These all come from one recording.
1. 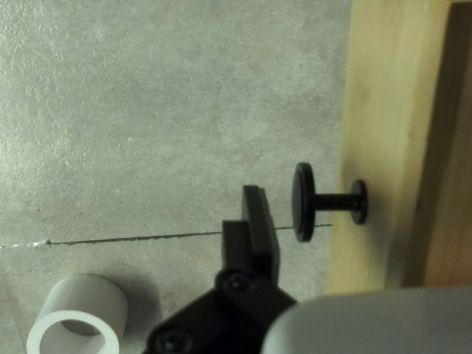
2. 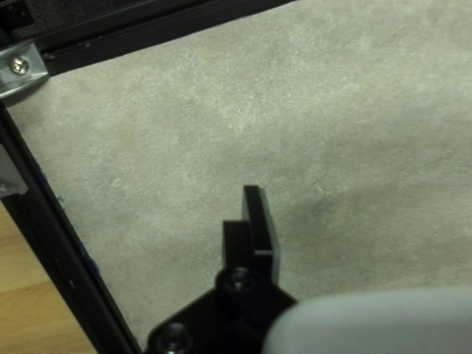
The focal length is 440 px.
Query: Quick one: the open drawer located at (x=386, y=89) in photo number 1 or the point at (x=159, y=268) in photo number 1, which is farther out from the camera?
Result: Comparing the point at (x=159, y=268) in photo number 1 with the open drawer located at (x=386, y=89) in photo number 1, the object at greater depth is the point at (x=159, y=268) in photo number 1.
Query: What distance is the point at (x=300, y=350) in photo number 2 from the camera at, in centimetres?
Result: The point at (x=300, y=350) in photo number 2 has a depth from the camera of 7.2 centimetres.
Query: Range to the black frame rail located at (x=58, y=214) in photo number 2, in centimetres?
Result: The camera is separated from the black frame rail located at (x=58, y=214) in photo number 2 by 24.9 centimetres.
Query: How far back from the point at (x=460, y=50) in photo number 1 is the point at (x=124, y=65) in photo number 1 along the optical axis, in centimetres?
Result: The camera's distance to the point at (x=124, y=65) in photo number 1 is greater than its distance to the point at (x=460, y=50) in photo number 1 by 7.6 centimetres.
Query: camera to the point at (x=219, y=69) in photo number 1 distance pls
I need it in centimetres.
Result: Seen from the camera, the point at (x=219, y=69) in photo number 1 lies at a depth of 26.2 centimetres.
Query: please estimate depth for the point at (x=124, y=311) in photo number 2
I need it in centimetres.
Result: The distance from the camera to the point at (x=124, y=311) in photo number 2 is 30.1 centimetres.
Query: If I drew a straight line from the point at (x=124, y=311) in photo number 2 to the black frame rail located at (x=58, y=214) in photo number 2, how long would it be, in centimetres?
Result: The 3D distance between the point at (x=124, y=311) in photo number 2 and the black frame rail located at (x=58, y=214) in photo number 2 comes to 9.3 centimetres.
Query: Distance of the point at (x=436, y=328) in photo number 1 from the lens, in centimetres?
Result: The point at (x=436, y=328) in photo number 1 lies at roughly 7.5 centimetres from the camera.
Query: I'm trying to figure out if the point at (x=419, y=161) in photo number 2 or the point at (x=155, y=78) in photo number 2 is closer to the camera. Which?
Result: Checking the point at (x=419, y=161) in photo number 2 against the point at (x=155, y=78) in photo number 2, the one with less depth is the point at (x=155, y=78) in photo number 2.
